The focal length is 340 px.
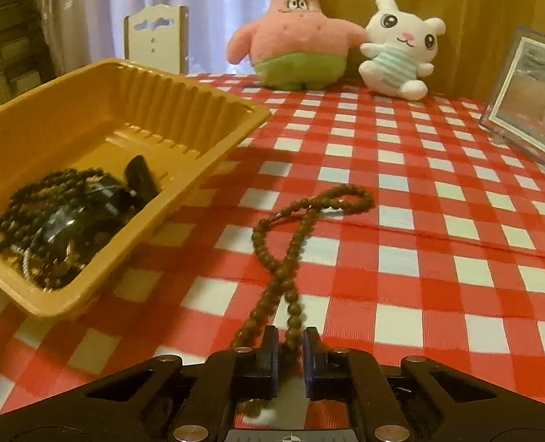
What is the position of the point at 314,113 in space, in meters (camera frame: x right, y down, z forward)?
(0.056, -0.148, 0.449)

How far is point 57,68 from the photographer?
1739 mm

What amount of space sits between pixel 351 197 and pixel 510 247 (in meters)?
0.137

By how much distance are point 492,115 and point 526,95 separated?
0.207 feet

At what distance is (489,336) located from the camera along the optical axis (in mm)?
157

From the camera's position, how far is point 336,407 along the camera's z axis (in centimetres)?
13.5

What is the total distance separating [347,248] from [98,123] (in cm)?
29.0

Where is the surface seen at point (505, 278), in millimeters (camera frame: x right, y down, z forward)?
(159, 37, 192)

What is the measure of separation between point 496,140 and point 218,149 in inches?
14.92

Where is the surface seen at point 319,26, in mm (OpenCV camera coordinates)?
(69, -312, 478)

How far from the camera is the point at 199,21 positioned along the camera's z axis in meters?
1.385

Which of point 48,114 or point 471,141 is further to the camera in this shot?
point 471,141

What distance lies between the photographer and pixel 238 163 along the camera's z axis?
33.1 cm

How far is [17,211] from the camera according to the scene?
0.700ft

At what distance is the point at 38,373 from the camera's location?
14.7 cm

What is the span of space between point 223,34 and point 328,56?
1.129m

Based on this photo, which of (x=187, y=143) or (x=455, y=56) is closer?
(x=187, y=143)

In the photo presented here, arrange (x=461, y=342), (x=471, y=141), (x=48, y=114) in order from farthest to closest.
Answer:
(x=471, y=141), (x=48, y=114), (x=461, y=342)

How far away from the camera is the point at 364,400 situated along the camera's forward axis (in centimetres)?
6.3

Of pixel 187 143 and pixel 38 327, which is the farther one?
pixel 187 143

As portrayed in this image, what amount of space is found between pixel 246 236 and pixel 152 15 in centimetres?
160.1

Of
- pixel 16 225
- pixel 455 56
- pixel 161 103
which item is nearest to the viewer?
pixel 16 225

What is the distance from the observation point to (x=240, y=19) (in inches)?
53.30
